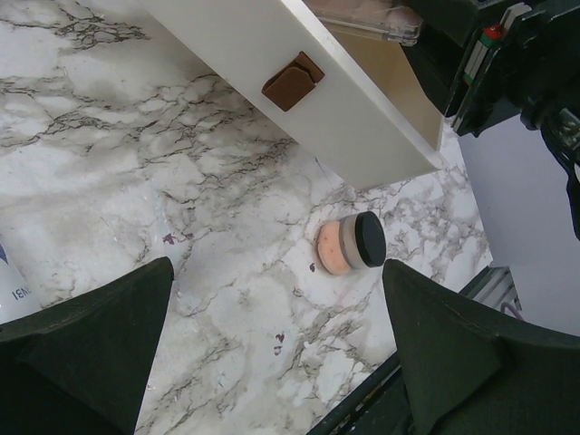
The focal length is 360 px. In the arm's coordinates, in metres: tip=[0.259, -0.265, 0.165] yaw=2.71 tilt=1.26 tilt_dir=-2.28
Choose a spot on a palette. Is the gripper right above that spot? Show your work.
Palette: at (387, 20)
Where the gripper would land: (149, 290)
Offset right in the image: about 0.059 m
Offset up in the image: about 0.148 m
Image right, in the arm's axes = (cos(yaw), sin(yaw)) = (cos(2.71), sin(2.71)) = (-0.908, 0.418)
Image up, in the arm's axes = (-sin(yaw), cos(yaw)) = (-0.418, -0.908)
Move = offset right * image right + offset up * image up = 0.059 * (-0.908, 0.418) + 0.148 * (-0.418, -0.908) = (-0.115, -0.110) m
Target = tip + move = (0.259, -0.265) + (-0.115, -0.110) = (0.144, -0.375) m
Length of the move = sqrt((-0.115)^2 + (-0.110)^2) = 0.159 m
Lined up (within 0.02 m)? 0.159 >= 0.02, so no
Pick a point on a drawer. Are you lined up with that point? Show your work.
Drawer: at (367, 120)
Where the gripper would land: (149, 290)
Offset right in the image: about 0.084 m
Offset up in the image: about 0.108 m
Image right, in the arm's axes = (cos(yaw), sin(yaw)) = (cos(2.71), sin(2.71)) = (-0.908, 0.418)
Image up, in the arm's axes = (-sin(yaw), cos(yaw)) = (-0.418, -0.908)
Move = offset right * image right + offset up * image up = 0.084 * (-0.908, 0.418) + 0.108 * (-0.418, -0.908) = (-0.121, -0.063) m
Target = tip + move = (0.259, -0.265) + (-0.121, -0.063) = (0.138, -0.328) m
Length of the move = sqrt((-0.121)^2 + (-0.063)^2) = 0.136 m
Lined up (within 0.02 m)? 0.136 >= 0.02, so no
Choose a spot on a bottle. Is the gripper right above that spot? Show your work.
Bottle: at (19, 303)
Where the gripper would land: (149, 290)
Offset right in the image: about -0.079 m
Offset up in the image: about -0.013 m
Image right, in the arm's axes = (cos(yaw), sin(yaw)) = (cos(2.71), sin(2.71)) = (-0.908, 0.418)
Image up, in the arm's axes = (-sin(yaw), cos(yaw)) = (-0.418, -0.908)
Move = offset right * image right + offset up * image up = -0.079 * (-0.908, 0.418) + (-0.013) * (-0.418, -0.908) = (0.077, -0.021) m
Target = tip + move = (0.259, -0.265) + (0.077, -0.021) = (0.336, -0.286) m
Length of the move = sqrt(0.077^2 + (-0.021)^2) = 0.080 m
Lined up (within 0.02 m)? 0.080 >= 0.02, so no
